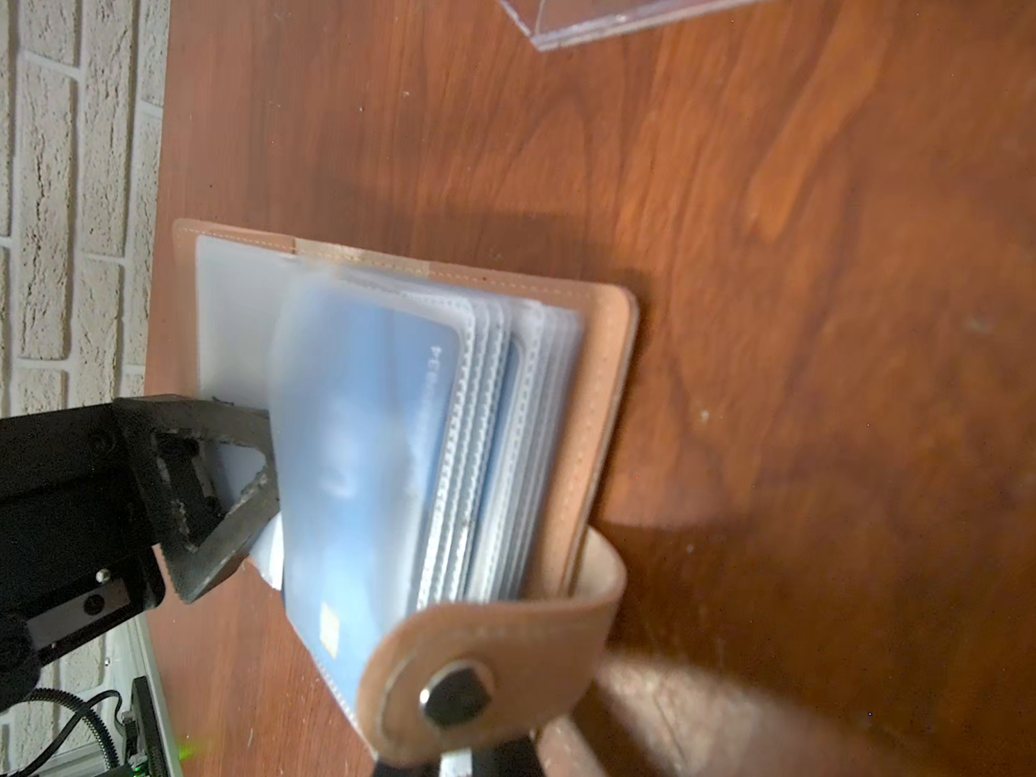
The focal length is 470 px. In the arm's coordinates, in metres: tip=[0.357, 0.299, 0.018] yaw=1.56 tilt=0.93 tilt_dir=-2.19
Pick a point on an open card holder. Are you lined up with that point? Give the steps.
Open card holder: at (607, 405)
Going straight down, the gripper lands at: (502, 656)
Offset right in the image ≈ 0.027 m
Offset up in the image ≈ 0.051 m
Image right, in the arm's axes = (cos(yaw), sin(yaw)) = (cos(1.56), sin(1.56)) = (0.011, 1.000)
Image up, in the arm's axes = (-sin(yaw), cos(yaw)) = (-1.000, 0.011)
Move = offset right × image right + offset up × image up = 0.027 × (0.011, 1.000) + 0.051 × (-1.000, 0.011) = (-0.051, 0.028) m
Goal = tip + move = (0.357, 0.299) + (-0.051, 0.028) = (0.306, 0.327) m
Length of the move = √((-0.051)² + 0.028²) = 0.058 m
Lined up (within 0.02 m)? 0.058 ≥ 0.02, so no
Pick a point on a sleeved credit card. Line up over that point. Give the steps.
Sleeved credit card: at (365, 462)
Going straight down, the gripper lands at: (502, 656)
Offset right in the image ≈ -0.013 m
Offset up in the image ≈ 0.041 m
Image right, in the arm's axes = (cos(yaw), sin(yaw)) = (cos(1.56), sin(1.56)) = (0.011, 1.000)
Image up, in the arm's axes = (-sin(yaw), cos(yaw)) = (-1.000, 0.011)
Move = offset right × image right + offset up × image up = -0.013 × (0.011, 1.000) + 0.041 × (-1.000, 0.011) = (-0.041, -0.013) m
Goal = tip + move = (0.357, 0.299) + (-0.041, -0.013) = (0.316, 0.286) m
Length of the move = √((-0.041)² + (-0.013)²) = 0.043 m
Lined up before moving (within 0.02 m)? 0.043 ≥ 0.02, so no
